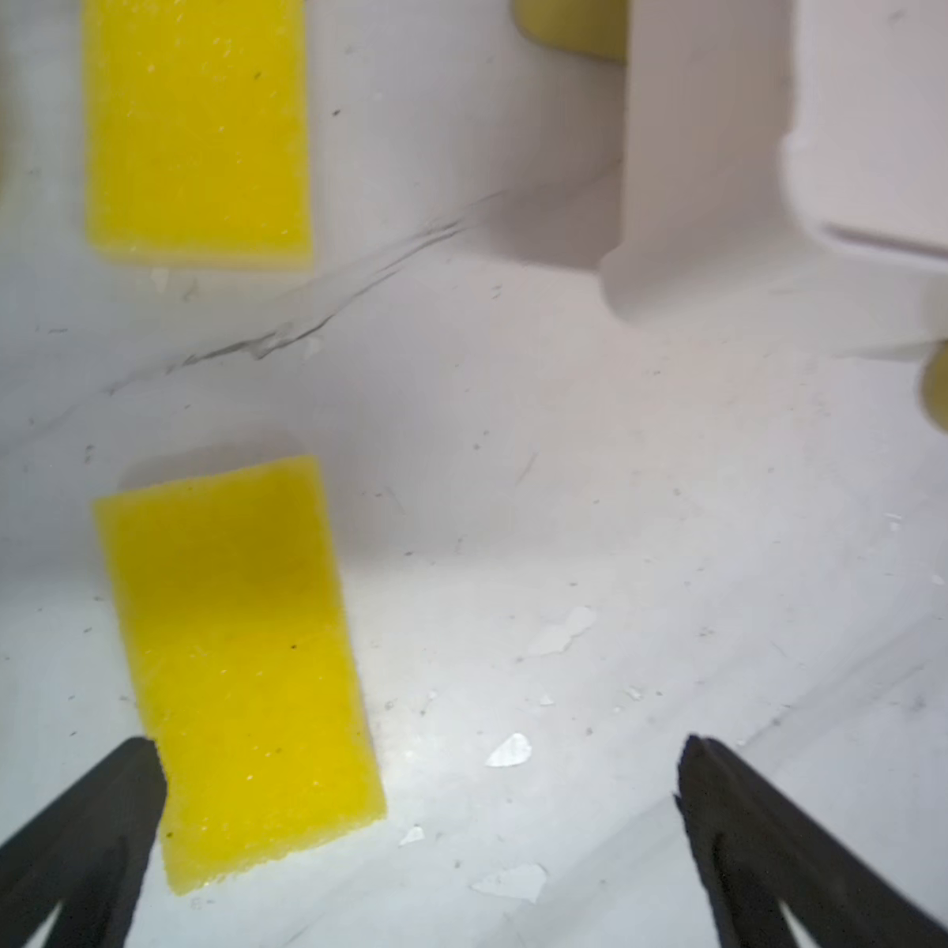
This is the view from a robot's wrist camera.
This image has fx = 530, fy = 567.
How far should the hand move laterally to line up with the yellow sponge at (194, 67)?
left by 75 mm

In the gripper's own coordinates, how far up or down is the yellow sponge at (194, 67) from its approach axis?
up by 118 mm

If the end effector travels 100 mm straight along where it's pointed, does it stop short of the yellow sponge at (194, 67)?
yep

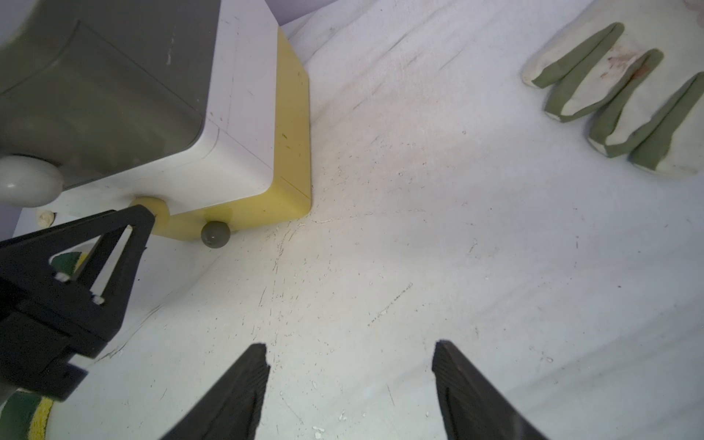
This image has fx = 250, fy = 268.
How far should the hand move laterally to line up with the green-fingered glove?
right by 232 mm

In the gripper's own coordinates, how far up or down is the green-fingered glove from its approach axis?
up by 103 mm

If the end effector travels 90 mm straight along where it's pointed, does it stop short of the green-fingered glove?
yep

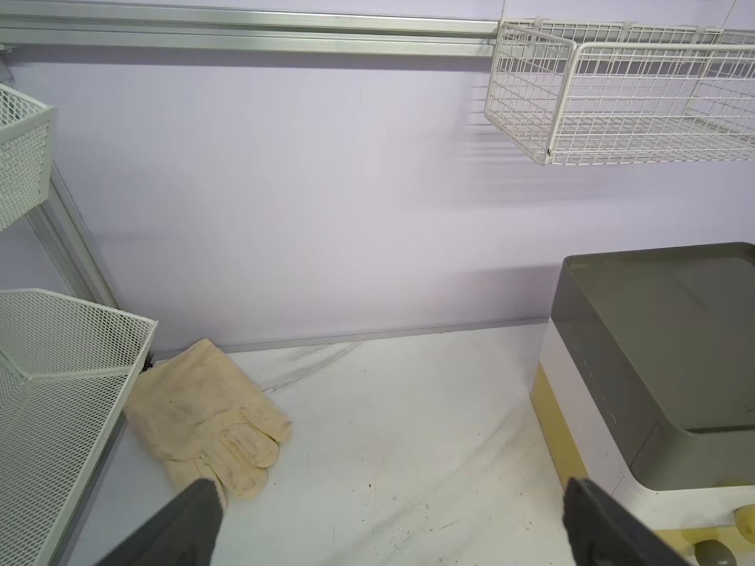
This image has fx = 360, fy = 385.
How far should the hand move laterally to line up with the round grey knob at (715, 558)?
right by 284 mm

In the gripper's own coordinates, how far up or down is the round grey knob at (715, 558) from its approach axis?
down by 248 mm

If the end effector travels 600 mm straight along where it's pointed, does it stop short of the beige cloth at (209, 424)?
nope

